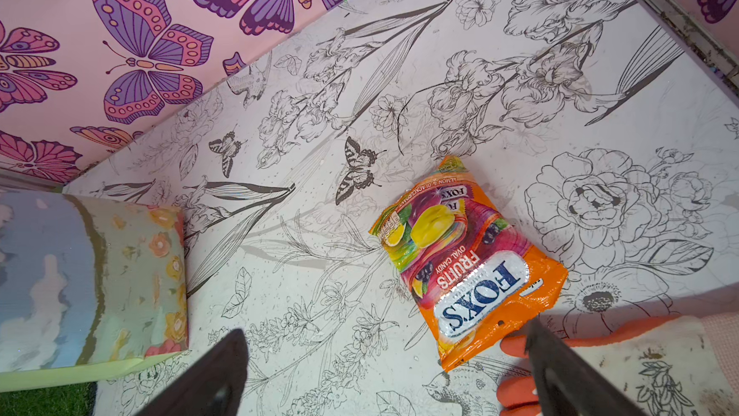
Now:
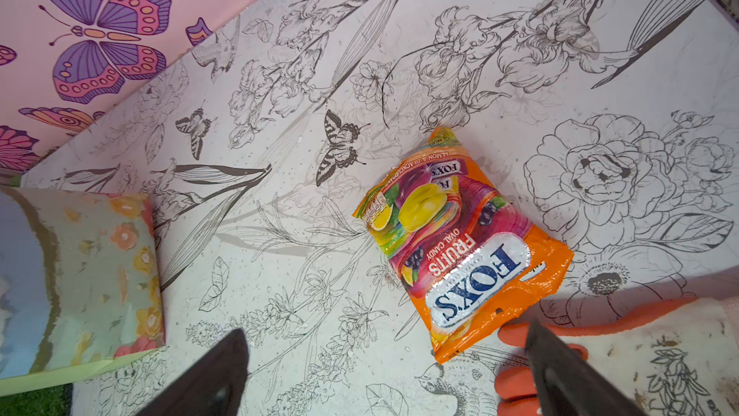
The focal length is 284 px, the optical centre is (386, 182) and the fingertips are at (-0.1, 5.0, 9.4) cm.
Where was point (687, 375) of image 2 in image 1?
[673, 386]
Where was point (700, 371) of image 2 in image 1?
[684, 383]
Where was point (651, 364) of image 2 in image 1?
[639, 375]
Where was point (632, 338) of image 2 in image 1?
[621, 350]
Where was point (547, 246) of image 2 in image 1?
[544, 264]
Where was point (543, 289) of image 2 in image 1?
[540, 304]
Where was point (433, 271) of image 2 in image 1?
[441, 284]
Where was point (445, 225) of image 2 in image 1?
[452, 243]
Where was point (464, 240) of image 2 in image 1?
[469, 256]
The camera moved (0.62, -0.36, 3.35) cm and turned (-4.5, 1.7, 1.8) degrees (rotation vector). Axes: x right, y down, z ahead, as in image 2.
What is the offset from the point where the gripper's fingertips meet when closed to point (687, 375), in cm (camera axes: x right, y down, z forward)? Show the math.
In image 1: (673, 386)
Lens distortion: small
Without the rotation = (673, 386) rotated by (4.5, -1.7, -1.8) degrees = (649, 341)
Parallax in x = 649 − 687 = -38 px
Pixels from centre = 649 − 386 = 263 px
Depth = (focal length × move right − pixels from centre × move ahead) / parallax = (284 × 0.62 − 263 × 3.35) / (-38) = (176.08 − 881.05) / (-38) = -704.97 / (-38) = 18.6 cm
Right of the camera ≈ 19.8 cm
Down from the camera ≈ 11.8 cm
Offset = (right, down, depth) − fingertips = (19.8, 11.8, 18.6) − (-0.1, 5.0, 9.4) = (19.9, 6.8, 9.2) cm
Between the fingers? no
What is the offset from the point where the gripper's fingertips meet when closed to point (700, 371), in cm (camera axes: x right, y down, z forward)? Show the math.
In image 1: (684, 383)
Lens distortion: small
Without the rotation = (684, 383) rotated by (4.5, -1.7, -1.8) degrees = (659, 338)
Parallax in x = 659 − 700 = -41 px
Pixels from centre = 659 − 386 = 273 px
Depth = (focal length × move right − pixels from centre × move ahead) / parallax = (284 × 0.62 − 273 × 3.35) / (-41) = (176.08 − 914.55) / (-41) = -738.47 / (-41) = 18.0 cm
Right of the camera ≈ 19.9 cm
Down from the camera ≈ 11.2 cm
Offset = (right, down, depth) − fingertips = (19.9, 11.2, 18.0) − (-0.1, 5.0, 9.4) = (20.0, 6.2, 8.6) cm
Between the fingers? no
